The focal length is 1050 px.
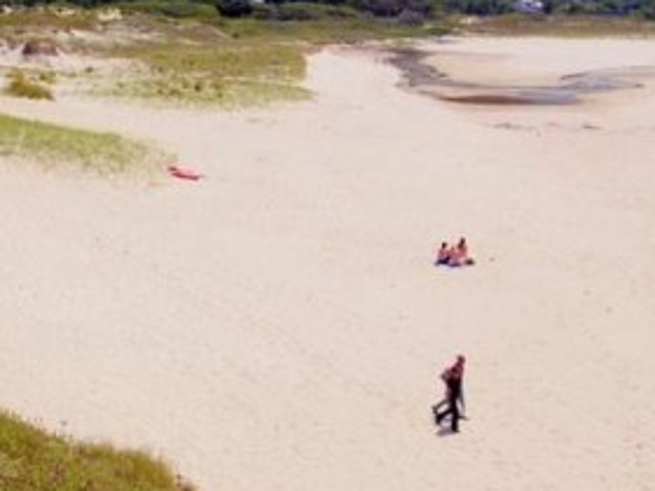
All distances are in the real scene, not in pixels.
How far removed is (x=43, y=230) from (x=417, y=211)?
33.8ft

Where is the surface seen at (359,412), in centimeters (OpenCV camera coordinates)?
(43, 240, 1540)

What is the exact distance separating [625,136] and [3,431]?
1521 inches

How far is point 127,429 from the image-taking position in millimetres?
13882

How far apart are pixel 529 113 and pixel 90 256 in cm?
3628

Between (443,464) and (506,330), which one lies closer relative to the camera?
(443,464)

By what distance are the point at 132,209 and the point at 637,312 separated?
11672 mm

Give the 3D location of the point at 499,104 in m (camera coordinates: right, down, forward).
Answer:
(9.26, -7.72, 58.32)

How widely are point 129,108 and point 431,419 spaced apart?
95.1 feet

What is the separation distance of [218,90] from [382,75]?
27.6m

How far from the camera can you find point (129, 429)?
13.9 meters

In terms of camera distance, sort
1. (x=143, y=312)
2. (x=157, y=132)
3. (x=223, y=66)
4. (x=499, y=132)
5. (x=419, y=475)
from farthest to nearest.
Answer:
(x=223, y=66), (x=499, y=132), (x=157, y=132), (x=143, y=312), (x=419, y=475)

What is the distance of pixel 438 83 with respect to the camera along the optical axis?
71.5m

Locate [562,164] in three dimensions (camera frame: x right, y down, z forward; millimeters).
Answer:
(7957, -2782, 36995)

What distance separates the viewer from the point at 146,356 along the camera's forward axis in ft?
53.9

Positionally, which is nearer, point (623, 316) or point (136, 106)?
point (623, 316)

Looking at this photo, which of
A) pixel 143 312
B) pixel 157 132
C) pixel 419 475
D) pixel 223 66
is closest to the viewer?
pixel 419 475

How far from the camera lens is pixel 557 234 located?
26500 millimetres

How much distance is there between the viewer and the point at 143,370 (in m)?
15.8

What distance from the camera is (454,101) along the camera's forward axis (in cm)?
5821

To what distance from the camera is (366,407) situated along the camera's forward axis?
15.6 m

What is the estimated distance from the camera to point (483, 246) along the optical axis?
2500cm

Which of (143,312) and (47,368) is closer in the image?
(47,368)
